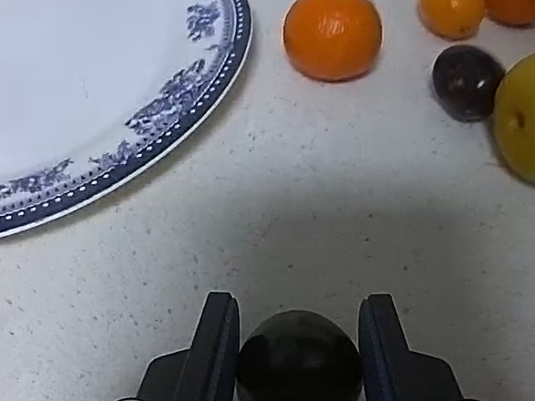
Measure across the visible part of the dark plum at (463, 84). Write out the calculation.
Physical span ~ 2.9 cm
Edge pixels: (452, 117), (476, 46)
Span in pixels = sqrt((476 - 452)**2 + (117 - 46)**2) = 75 px
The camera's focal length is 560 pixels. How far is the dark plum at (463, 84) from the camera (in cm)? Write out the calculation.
Distance from the camera = focal length * physical span / span in pixels = 560 * 2.9 / 75 = 21.7 cm
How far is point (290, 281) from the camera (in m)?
0.165
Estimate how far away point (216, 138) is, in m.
0.203
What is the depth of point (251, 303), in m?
0.159
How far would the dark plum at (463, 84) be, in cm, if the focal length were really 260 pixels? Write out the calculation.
Distance from the camera = focal length * physical span / span in pixels = 260 * 2.9 / 75 = 10.1 cm
